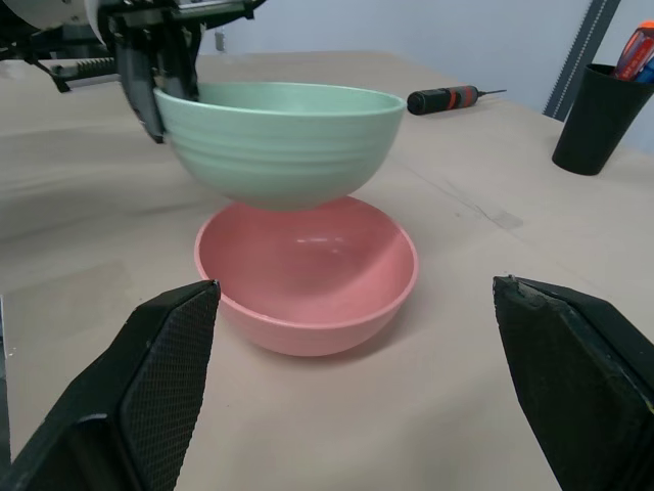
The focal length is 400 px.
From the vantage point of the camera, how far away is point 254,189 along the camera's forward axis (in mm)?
212

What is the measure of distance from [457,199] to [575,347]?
36.5cm

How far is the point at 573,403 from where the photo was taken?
6.8 centimetres

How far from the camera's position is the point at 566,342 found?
6.9 centimetres

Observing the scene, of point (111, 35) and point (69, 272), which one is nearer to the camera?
point (111, 35)

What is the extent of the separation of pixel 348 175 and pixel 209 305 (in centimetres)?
13.5

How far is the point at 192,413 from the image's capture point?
8.1 centimetres

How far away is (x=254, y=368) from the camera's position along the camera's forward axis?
0.750 feet

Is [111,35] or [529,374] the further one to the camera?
[111,35]

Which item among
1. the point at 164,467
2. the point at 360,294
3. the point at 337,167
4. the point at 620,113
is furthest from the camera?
the point at 620,113

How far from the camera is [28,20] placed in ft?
0.904

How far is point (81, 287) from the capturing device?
0.270 metres

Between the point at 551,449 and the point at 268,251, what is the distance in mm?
227

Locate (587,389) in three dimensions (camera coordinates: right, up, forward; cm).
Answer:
(4.3, -2.3, 6.5)

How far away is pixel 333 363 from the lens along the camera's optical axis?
0.237 m

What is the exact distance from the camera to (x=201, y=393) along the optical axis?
0.089 m

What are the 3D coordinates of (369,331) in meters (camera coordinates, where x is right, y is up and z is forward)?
(0.025, -0.045, 0.210)

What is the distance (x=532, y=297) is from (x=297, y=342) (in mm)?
135

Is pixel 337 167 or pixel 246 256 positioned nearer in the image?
pixel 337 167

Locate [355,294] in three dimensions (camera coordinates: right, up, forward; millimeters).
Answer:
(23, -33, 274)

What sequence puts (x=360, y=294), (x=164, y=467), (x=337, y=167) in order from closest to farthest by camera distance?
(x=164, y=467), (x=337, y=167), (x=360, y=294)

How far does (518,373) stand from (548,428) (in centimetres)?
1.3
